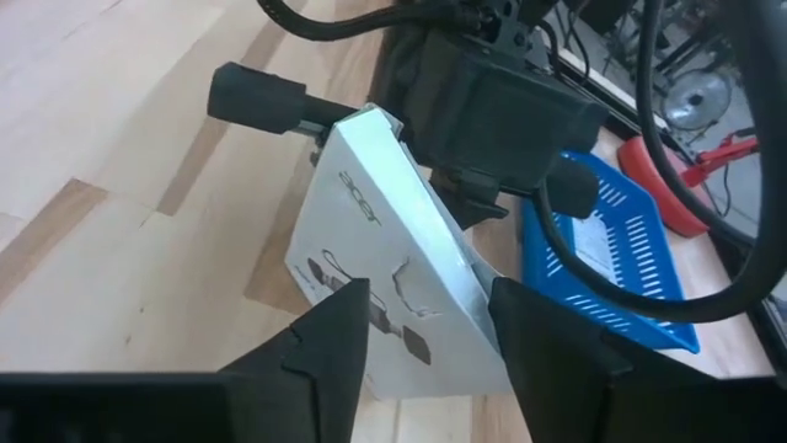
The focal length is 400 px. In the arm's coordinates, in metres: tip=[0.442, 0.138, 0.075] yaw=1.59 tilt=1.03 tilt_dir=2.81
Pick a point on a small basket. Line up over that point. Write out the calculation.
Small basket: at (619, 244)
Where the gripper would land: (434, 291)
Gap right in the picture ≈ 0.254 m
Gap up in the picture ≈ 0.128 m
Picture right, in the arm's axes = (cos(yaw), sin(yaw)) = (cos(1.59), sin(1.59)) = (-0.019, 1.000)
Picture up, in the arm's axes = (-sin(yaw), cos(yaw)) = (-1.000, -0.019)
Move = gap right × picture right + gap up × picture up = 0.254 × (-0.019, 1.000) + 0.128 × (-1.000, -0.019) = (-0.133, 0.252) m
New position = tip + move = (0.442, 0.138) + (-0.133, 0.252) = (0.309, 0.390) m
Length of the move = √((-0.133)² + 0.252²) = 0.285 m
Lined up to begin with (within 0.02 m)? 0.285 ≥ 0.02, so no
